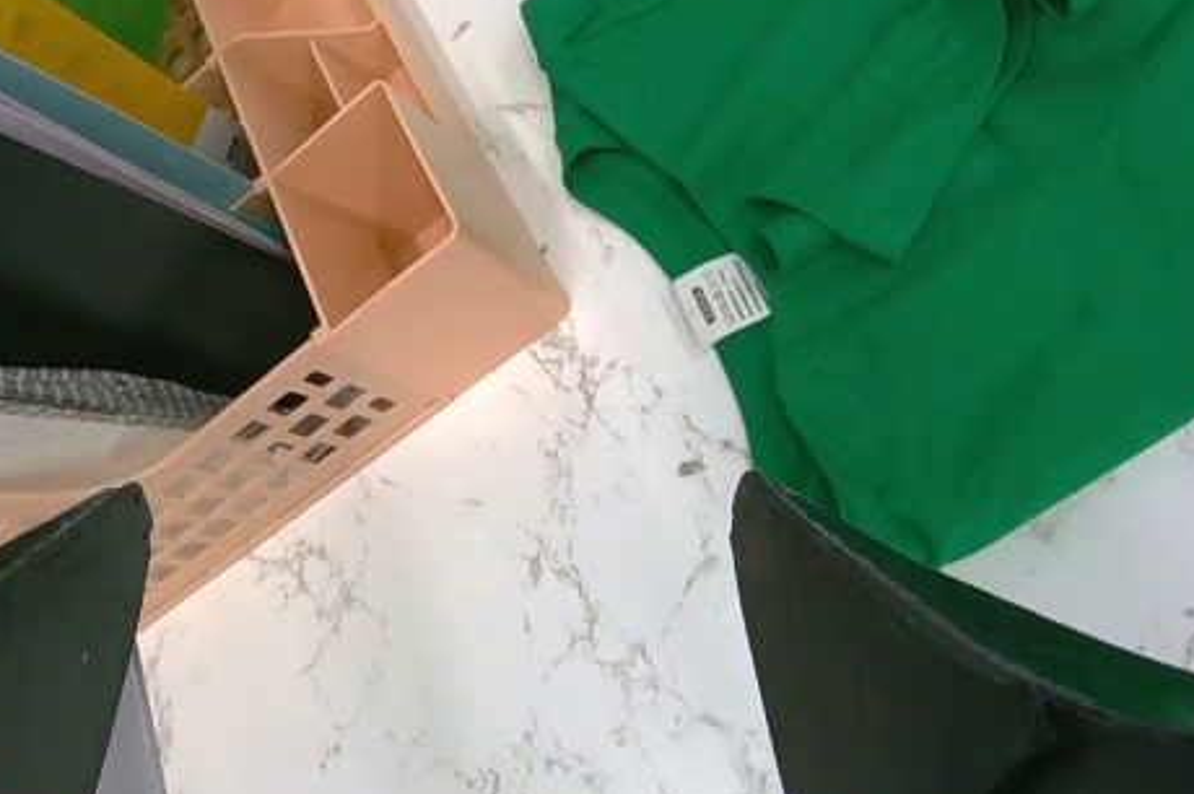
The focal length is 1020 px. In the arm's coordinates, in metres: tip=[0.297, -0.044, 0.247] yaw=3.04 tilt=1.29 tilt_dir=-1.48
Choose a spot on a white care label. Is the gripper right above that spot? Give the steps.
White care label: at (720, 294)
Where the gripper would land: (839, 642)
Error right in the picture ≈ -0.025 m
Error up in the picture ≈ 0.128 m
Picture right, in the arm's axes = (cos(yaw), sin(yaw)) = (cos(3.04), sin(3.04)) = (-0.995, 0.101)
Picture up, in the arm's axes = (-sin(yaw), cos(yaw)) = (-0.101, -0.995)
Move = error right × picture right + error up × picture up = -0.025 × (-0.995, 0.101) + 0.128 × (-0.101, -0.995) = (0.012, -0.130) m
New position = tip + move = (0.297, -0.044) + (0.012, -0.130) = (0.309, -0.174) m
Length of the move = √(0.012² + (-0.130)²) = 0.131 m
Lined up (within 0.02 m)? 0.131 ≥ 0.02, so no
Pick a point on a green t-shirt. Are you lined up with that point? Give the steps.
Green t-shirt: at (938, 68)
Where the gripper would land: (839, 642)
Error right in the picture ≈ 0.062 m
Error up in the picture ≈ 0.190 m
Picture right, in the arm's axes = (cos(yaw), sin(yaw)) = (cos(3.04), sin(3.04)) = (-0.995, 0.101)
Picture up, in the arm's axes = (-sin(yaw), cos(yaw)) = (-0.101, -0.995)
Move = error right × picture right + error up × picture up = 0.062 × (-0.995, 0.101) + 0.190 × (-0.101, -0.995) = (-0.081, -0.183) m
New position = tip + move = (0.297, -0.044) + (-0.081, -0.183) = (0.216, -0.227) m
Length of the move = √((-0.081)² + (-0.183)²) = 0.200 m
Lined up (within 0.02 m)? 0.200 ≥ 0.02, so no
